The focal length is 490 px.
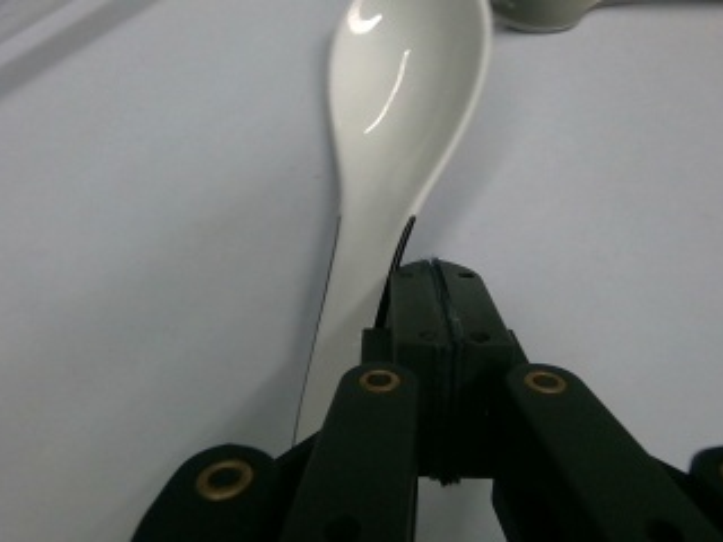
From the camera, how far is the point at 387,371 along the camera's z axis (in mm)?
70

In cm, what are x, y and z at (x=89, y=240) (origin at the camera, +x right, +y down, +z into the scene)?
(-6.5, -0.7, 12.1)

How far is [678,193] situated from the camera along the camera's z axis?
4.94 inches

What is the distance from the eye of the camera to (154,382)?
0.363 feet

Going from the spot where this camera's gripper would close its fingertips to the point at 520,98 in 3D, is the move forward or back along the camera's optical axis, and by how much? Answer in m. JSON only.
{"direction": "forward", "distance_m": 0.021}

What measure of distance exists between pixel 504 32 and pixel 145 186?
10.8cm

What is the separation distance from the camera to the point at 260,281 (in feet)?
0.387

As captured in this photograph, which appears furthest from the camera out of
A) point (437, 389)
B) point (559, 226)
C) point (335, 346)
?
point (559, 226)

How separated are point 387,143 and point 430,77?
0.82 inches

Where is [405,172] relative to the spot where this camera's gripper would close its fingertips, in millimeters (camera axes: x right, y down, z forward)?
(-5, -31, 6)

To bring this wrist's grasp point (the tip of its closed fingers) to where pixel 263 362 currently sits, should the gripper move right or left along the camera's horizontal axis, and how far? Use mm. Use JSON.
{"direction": "left", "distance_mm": 38}

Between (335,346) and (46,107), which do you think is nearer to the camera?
(335,346)

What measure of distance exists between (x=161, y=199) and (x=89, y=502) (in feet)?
0.226

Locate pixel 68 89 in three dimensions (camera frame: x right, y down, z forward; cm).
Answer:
(-7.8, -4.9, 13.4)

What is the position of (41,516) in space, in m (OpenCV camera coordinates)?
(-0.065, 0.050, 0.103)

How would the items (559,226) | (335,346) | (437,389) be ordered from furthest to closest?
(559,226)
(335,346)
(437,389)

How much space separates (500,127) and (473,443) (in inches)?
3.49

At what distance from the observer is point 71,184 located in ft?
0.412

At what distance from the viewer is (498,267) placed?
119mm

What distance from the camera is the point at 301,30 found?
0.462 ft

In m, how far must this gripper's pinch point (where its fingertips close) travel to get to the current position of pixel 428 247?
0.014

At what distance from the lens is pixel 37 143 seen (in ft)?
0.424

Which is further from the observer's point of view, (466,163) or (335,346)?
(466,163)

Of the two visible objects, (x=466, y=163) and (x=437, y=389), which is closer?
(x=437, y=389)

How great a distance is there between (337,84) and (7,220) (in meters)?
0.088

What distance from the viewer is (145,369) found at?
11.2cm

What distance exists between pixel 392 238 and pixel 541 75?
0.073 meters
